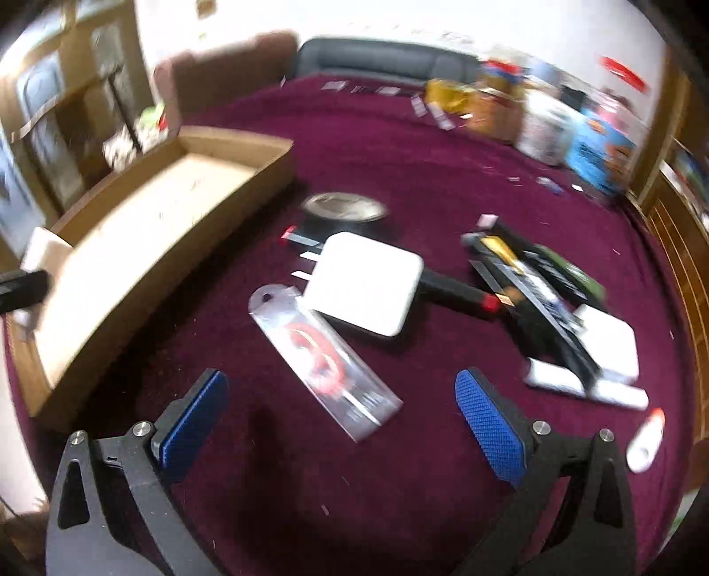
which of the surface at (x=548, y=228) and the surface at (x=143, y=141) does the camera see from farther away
The surface at (x=143, y=141).
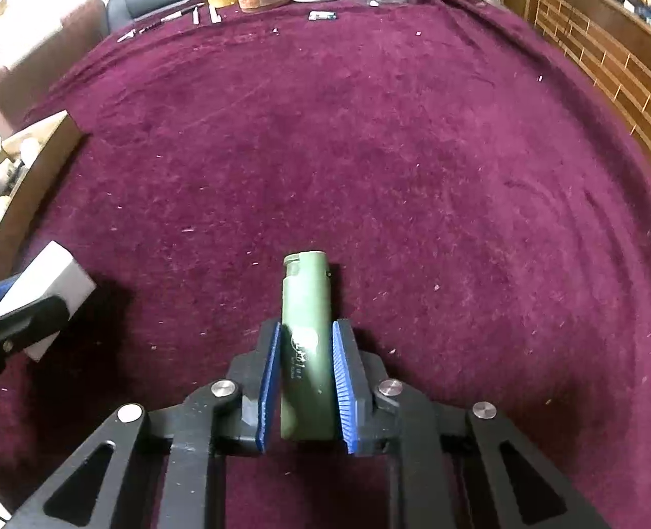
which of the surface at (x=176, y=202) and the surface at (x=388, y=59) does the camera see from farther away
The surface at (x=388, y=59).
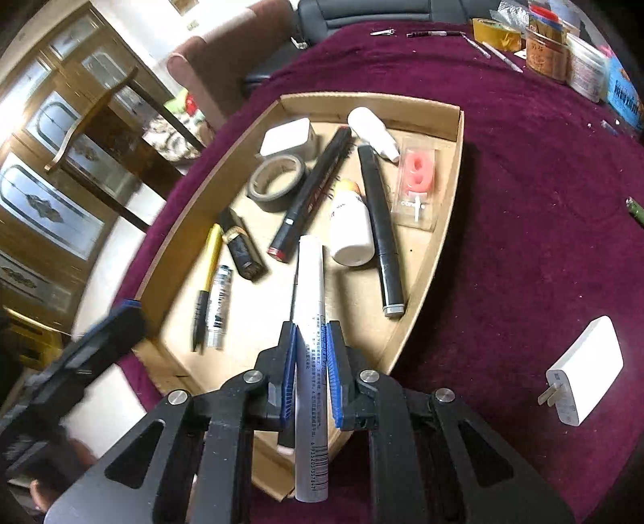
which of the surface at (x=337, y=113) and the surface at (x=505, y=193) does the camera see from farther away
The surface at (x=337, y=113).
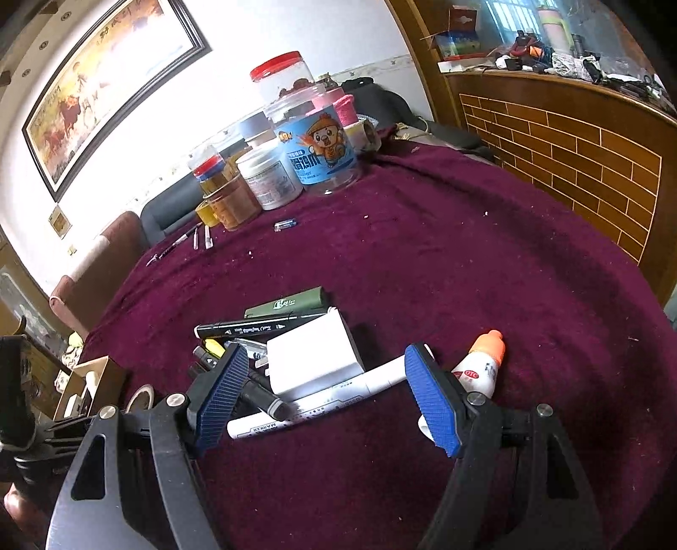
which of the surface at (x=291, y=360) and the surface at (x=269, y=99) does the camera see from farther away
The surface at (x=269, y=99).
